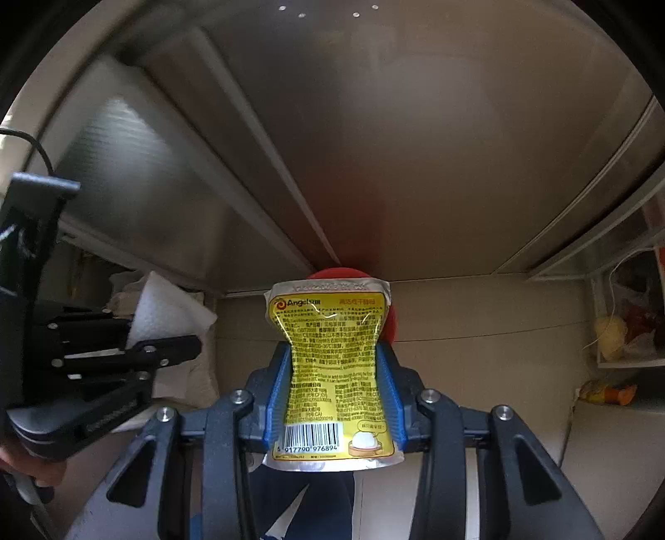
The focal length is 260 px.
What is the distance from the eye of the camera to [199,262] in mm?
419

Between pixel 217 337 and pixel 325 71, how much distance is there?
0.725 m

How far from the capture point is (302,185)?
236mm

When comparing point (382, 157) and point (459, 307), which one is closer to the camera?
point (382, 157)

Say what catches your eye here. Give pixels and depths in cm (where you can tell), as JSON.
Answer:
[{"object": "orange wrapper", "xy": [607, 393]}, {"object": "yellow foil packet", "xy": [333, 366], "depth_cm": 10.3}]

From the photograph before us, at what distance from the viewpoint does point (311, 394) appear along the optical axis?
96mm

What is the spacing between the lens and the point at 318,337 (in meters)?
0.107

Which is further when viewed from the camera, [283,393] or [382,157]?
[382,157]

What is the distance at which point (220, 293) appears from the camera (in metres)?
0.648

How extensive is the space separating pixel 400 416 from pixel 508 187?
0.291 metres

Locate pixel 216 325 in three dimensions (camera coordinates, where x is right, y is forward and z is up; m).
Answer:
(-0.347, 0.689, -0.122)

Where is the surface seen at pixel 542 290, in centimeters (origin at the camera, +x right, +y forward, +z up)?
(59.8, 54.1, -1.7)

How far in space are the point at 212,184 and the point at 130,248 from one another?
0.227m

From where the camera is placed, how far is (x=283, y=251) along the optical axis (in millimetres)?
392

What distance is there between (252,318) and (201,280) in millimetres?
199

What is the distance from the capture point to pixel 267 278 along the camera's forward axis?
0.550m

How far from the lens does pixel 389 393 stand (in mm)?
83

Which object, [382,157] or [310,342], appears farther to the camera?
[382,157]
